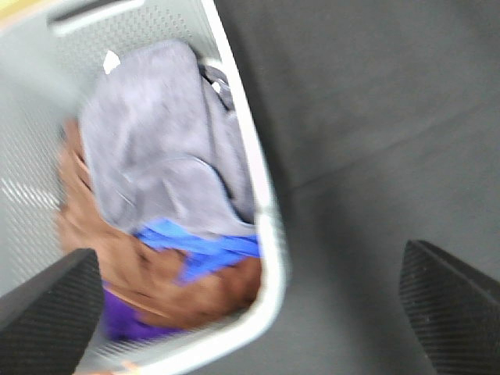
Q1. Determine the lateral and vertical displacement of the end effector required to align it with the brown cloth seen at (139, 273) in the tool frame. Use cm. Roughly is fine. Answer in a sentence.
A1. For the TCP to aim directly at the brown cloth, the required in-plane correction is 12 cm left and 19 cm down.

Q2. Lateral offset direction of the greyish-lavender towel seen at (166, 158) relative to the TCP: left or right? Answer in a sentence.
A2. The greyish-lavender towel is positioned to the gripper's left.

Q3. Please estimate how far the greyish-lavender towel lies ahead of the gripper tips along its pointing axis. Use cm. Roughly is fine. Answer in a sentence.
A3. The axial distance from the jaws to the greyish-lavender towel is 31 cm.

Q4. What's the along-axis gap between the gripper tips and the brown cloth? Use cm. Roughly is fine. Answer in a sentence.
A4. The remaining forward travel before the fingers are even with the brown cloth is 26 cm.

